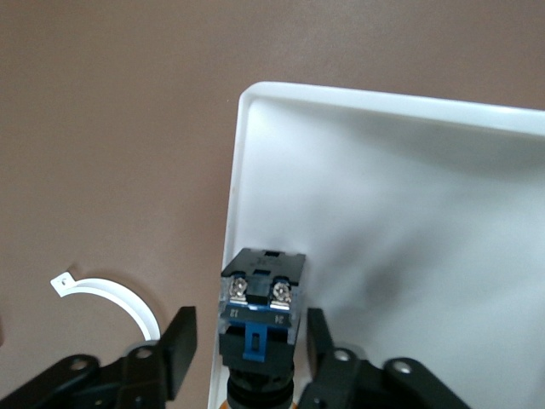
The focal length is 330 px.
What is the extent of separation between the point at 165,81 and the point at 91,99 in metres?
0.092

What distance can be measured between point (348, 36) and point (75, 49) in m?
0.290

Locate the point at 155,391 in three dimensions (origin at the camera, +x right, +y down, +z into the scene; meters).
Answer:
(-0.034, 0.053, 0.093)

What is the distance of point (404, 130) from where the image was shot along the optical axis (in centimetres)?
15.3

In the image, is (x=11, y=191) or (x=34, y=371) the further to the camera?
(x=34, y=371)

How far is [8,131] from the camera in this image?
0.395 metres

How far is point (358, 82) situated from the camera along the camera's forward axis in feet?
1.048

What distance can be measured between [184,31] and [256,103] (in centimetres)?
23.4

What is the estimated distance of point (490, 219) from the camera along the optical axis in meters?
0.172

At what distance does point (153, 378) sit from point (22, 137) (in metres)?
0.417

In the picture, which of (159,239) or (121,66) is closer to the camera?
(121,66)

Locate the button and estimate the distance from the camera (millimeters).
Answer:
(261, 320), 132 millimeters

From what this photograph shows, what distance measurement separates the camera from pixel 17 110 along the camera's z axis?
385mm

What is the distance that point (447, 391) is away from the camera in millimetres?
96

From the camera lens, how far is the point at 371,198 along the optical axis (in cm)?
16.8

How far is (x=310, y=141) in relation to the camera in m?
0.160

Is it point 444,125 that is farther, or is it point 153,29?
point 153,29

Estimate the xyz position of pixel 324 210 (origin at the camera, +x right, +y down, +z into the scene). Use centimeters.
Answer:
(2.6, 0.2, 17.0)
